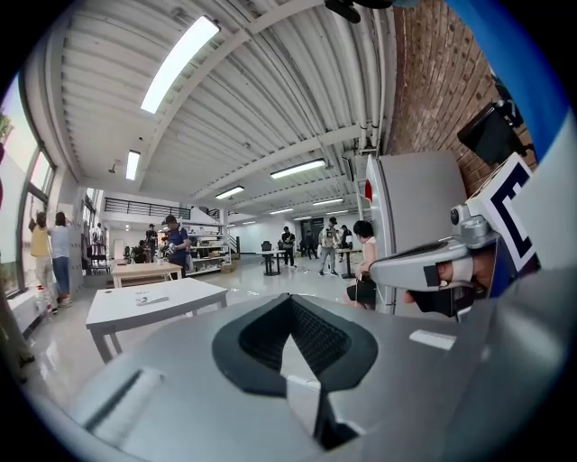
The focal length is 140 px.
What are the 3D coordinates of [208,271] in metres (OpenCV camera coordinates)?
(-2.768, 1.437, 4.215)

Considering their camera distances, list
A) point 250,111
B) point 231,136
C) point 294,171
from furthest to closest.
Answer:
1. point 294,171
2. point 231,136
3. point 250,111

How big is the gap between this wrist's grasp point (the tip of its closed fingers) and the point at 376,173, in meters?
0.783

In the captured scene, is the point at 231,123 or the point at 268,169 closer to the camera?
the point at 231,123

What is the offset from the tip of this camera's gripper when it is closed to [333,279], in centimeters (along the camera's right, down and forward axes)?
(110.3, 119.6, 311.8)

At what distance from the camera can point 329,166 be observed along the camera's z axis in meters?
2.528

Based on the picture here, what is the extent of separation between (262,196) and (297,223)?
160.7 cm

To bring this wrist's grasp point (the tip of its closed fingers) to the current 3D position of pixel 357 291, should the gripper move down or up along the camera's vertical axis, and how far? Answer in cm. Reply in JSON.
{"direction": "down", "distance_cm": 55.2}

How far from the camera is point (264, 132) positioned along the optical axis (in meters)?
1.942

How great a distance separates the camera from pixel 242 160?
8.696 feet

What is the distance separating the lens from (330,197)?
4728 mm

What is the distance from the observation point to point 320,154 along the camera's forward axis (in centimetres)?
262.6

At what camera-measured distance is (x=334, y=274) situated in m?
3.562

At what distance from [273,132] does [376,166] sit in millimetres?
1912

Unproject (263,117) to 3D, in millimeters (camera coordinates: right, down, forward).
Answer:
(-366, -1631, 1642)

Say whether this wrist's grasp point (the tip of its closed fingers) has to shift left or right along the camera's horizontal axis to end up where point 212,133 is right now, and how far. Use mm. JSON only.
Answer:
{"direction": "left", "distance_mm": 1256}

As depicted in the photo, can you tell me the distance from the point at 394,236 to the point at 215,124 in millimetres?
2515

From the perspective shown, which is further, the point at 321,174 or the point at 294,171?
the point at 321,174

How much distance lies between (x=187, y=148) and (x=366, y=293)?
3463mm

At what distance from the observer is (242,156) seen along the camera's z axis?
252.6 cm

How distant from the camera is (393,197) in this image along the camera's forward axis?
0.598 metres

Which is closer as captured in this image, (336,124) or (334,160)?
(336,124)

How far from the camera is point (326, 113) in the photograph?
1599 millimetres

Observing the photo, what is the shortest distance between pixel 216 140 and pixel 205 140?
20.7 cm

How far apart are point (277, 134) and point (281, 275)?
3529mm

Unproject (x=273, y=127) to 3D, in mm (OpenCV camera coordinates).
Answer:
(-241, -1615, 1859)

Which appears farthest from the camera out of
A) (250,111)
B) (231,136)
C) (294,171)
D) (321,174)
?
(321,174)
